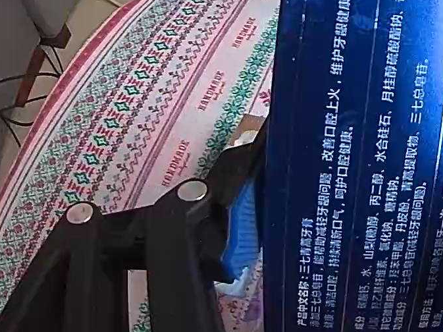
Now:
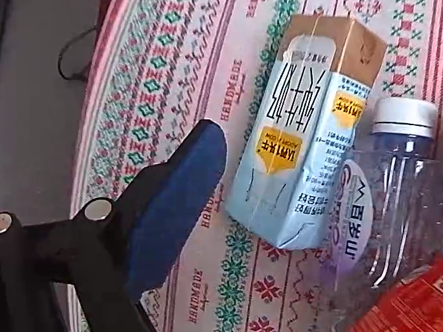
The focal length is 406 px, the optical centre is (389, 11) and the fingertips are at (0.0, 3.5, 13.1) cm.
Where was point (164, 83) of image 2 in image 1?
[114, 142]
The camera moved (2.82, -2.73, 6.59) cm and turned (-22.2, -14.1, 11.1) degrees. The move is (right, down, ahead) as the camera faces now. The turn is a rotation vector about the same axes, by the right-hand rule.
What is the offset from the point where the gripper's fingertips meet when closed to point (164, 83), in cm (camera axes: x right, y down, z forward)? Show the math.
Same point in image 1: (114, 142)
Lens distortion: too large to triangulate
Depth by eye: about 25.1 cm
Right of the camera: about -15.8 cm
Down from the camera: about 5.1 cm
From the fingertips = (right, down, depth) - fingertips = (-15.8, 5.1, 25.1) - (0.0, 3.5, 13.1) = (-15.8, 1.6, 12.0) cm
Would the fingertips close on that exact spot? no
